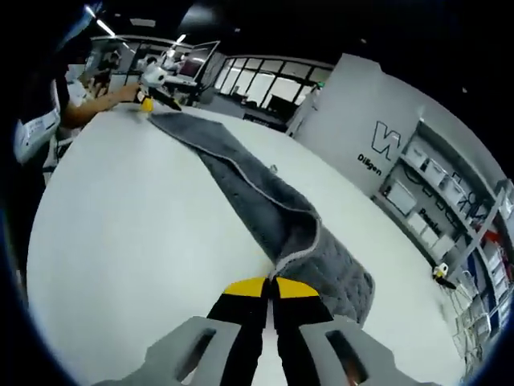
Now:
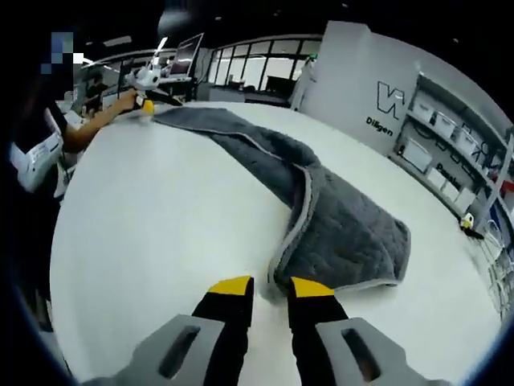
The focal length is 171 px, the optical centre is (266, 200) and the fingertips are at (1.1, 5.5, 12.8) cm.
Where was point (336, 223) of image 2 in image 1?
[313, 265]
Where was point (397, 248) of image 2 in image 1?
[359, 302]
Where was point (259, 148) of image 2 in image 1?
[246, 179]
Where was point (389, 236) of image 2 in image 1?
[355, 287]
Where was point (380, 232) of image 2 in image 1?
[346, 282]
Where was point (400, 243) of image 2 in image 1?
[364, 296]
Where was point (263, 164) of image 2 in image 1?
[245, 198]
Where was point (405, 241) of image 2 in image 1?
[369, 294]
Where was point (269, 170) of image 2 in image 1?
[251, 205]
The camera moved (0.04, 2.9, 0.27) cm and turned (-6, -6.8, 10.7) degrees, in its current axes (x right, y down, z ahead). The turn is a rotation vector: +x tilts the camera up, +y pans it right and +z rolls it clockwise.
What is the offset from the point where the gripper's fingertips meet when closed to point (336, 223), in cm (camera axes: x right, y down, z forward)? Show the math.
In image 1: (313, 265)
Lens distortion: too large to triangulate
Depth by eye ≈ 19.3 cm
Right of the camera ≈ 8.5 cm
Down from the camera ≈ 2.8 cm
Offset = (right, down, depth) − fingertips = (8.5, 2.8, 19.3) − (1.1, 5.5, 12.8) = (7.4, -2.7, 6.5) cm
Between the fingers? no
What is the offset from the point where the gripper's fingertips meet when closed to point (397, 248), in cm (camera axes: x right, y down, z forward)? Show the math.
In image 1: (359, 302)
Lens distortion: too large to triangulate
Depth by eye ≈ 17.1 cm
Right of the camera ≈ 17.4 cm
Down from the camera ≈ 6.4 cm
Offset = (right, down, depth) − fingertips = (17.4, 6.4, 17.1) − (1.1, 5.5, 12.8) = (16.3, 0.9, 4.3) cm
Between the fingers? no
